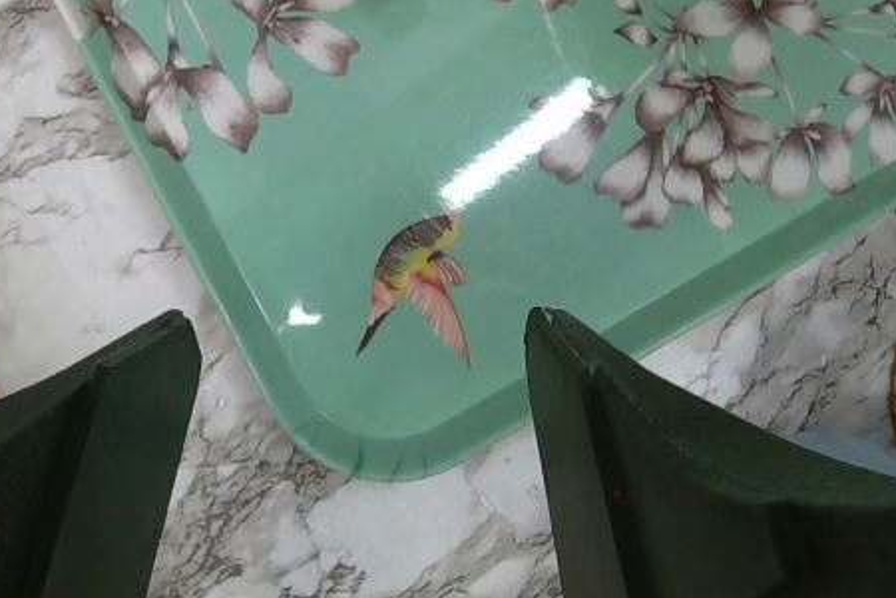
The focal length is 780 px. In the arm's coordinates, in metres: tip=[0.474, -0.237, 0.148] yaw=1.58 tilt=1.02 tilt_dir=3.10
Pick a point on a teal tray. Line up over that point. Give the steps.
Teal tray: at (502, 110)
Where the gripper would land: (349, 336)
Gap right in the image ~ 0.055 m
Gap up in the image ~ 0.079 m
Image right, in the arm's axes = (cos(yaw), sin(yaw)) = (cos(1.58), sin(1.58)) = (-0.009, 1.000)
Image up, in the arm's axes = (-sin(yaw), cos(yaw)) = (-1.000, -0.009)
Move = gap right * image right + gap up * image up = 0.055 * (-0.009, 1.000) + 0.079 * (-1.000, -0.009) = (-0.079, 0.054) m
New position = tip + move = (0.474, -0.237) + (-0.079, 0.054) = (0.395, -0.183) m
Distance to move = sqrt((-0.079)**2 + 0.054**2) = 0.096 m
Lined up to begin with (within 0.02 m)? 0.096 >= 0.02, so no
